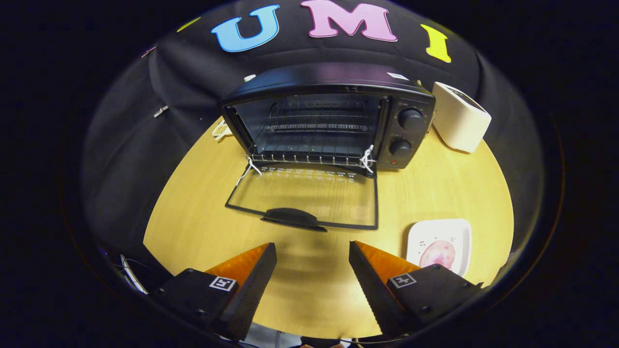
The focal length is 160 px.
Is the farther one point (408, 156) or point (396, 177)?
point (396, 177)

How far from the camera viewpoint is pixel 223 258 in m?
0.24

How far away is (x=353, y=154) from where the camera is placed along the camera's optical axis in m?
0.27

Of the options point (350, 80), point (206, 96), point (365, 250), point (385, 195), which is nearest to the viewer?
point (365, 250)

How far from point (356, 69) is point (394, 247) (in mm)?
347

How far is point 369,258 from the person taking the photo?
106mm

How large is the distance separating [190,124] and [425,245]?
1.03m

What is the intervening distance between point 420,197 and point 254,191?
341 mm

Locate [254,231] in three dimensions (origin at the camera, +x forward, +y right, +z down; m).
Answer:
(0.268, -0.112, 0.111)

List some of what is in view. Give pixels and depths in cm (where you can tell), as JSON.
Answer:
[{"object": "black toaster oven", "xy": [329, 121]}, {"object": "white square plate", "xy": [460, 232]}, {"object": "round pale wooden desk", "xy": [435, 188], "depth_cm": 25.6}, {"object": "cream box-shaped appliance", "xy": [460, 116]}]

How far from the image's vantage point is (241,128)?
24.5 cm

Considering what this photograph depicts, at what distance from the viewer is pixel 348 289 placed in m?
0.19

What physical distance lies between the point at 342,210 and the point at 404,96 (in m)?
0.23

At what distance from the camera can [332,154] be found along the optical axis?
0.908ft

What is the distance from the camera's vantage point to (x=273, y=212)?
0.28 metres

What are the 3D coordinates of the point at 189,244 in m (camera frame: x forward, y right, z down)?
(0.259, -0.299, 0.178)

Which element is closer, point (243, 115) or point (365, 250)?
point (365, 250)

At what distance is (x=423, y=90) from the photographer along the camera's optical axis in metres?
0.14
